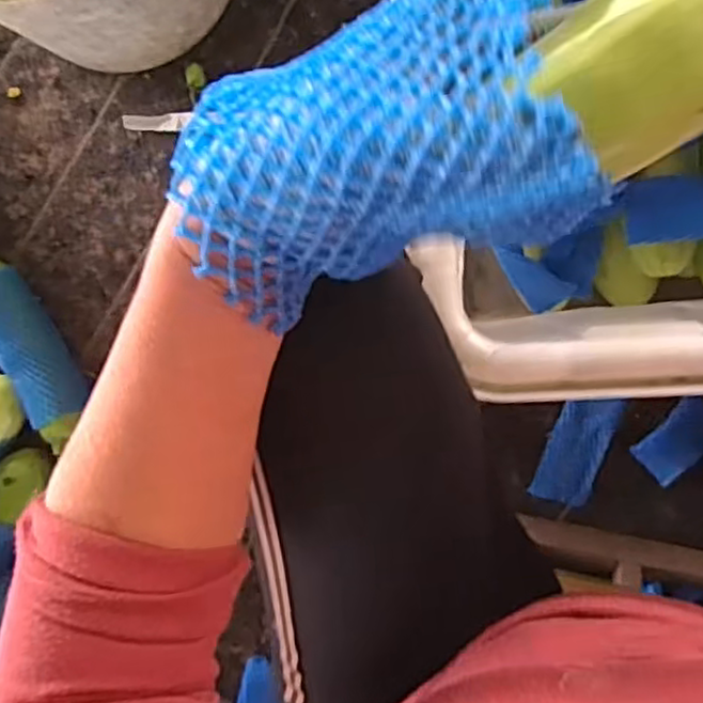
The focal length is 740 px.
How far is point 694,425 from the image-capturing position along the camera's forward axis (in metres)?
0.72

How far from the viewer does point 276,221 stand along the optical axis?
0.24 metres

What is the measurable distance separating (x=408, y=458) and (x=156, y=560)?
0.13m

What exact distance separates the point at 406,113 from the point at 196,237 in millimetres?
83

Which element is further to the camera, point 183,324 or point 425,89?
point 183,324

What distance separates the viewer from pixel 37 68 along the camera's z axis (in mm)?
794

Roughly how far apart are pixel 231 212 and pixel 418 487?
0.604 ft

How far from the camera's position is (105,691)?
0.957 feet

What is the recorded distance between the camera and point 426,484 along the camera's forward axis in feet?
1.22

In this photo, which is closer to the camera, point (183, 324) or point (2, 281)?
point (183, 324)

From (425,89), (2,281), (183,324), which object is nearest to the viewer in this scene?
(425,89)

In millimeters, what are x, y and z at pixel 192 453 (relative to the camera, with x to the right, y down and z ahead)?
(-59, 35, 279)

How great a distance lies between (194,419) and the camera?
0.27 metres

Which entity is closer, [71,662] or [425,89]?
[425,89]

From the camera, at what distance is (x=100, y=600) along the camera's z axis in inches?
10.98

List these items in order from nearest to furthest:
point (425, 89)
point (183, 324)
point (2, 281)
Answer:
1. point (425, 89)
2. point (183, 324)
3. point (2, 281)

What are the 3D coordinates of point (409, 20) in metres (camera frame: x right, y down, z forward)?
(0.019, -0.107, 0.224)

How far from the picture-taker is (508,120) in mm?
195

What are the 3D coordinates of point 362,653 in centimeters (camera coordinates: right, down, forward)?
(0.6, 15.7, 42.2)

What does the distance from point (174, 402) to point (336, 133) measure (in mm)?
115

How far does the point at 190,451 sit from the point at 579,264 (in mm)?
471

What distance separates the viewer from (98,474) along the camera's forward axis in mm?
277

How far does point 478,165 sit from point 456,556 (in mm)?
249
